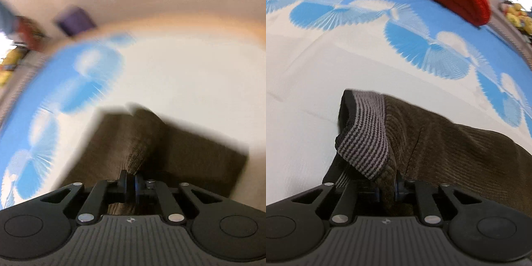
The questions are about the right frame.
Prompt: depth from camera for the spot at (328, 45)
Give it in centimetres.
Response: 26.4 centimetres

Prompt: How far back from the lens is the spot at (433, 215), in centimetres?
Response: 6.2 centimetres

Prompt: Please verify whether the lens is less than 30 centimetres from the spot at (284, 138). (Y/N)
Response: Y

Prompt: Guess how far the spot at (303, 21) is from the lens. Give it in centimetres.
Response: 26.4 centimetres

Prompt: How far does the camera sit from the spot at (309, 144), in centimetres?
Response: 19.5 centimetres

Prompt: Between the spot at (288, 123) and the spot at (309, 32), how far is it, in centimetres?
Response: 22.7 centimetres

